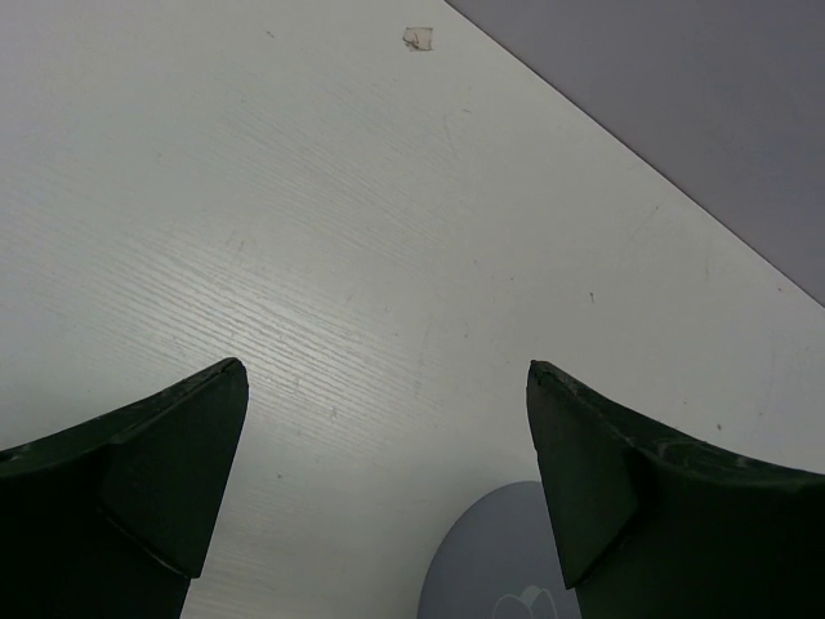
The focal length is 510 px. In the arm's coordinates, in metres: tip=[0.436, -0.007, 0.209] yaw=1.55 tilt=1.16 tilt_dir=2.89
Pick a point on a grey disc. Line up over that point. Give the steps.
Grey disc: pixel (494, 568)
Where the gripper would land: (253, 398)
Error right in the image: about 0.133 m
Error up in the image: about -0.099 m
Image right, in the arm's axes = (cos(yaw), sin(yaw)) = (cos(1.55), sin(1.55)) = (0.021, 1.000)
Image up, in the arm's axes = (-sin(yaw), cos(yaw)) = (-1.000, 0.021)
Move = error right * image right + error up * image up = 0.133 * (0.021, 1.000) + (-0.099) * (-1.000, 0.021) = (0.102, 0.131) m
Target = tip + move = (0.436, -0.007) + (0.102, 0.131) = (0.538, 0.124) m
Distance to move = sqrt(0.102^2 + 0.131^2) = 0.166 m
Lined up before moving (within 0.02 m)? 0.166 >= 0.02, so no
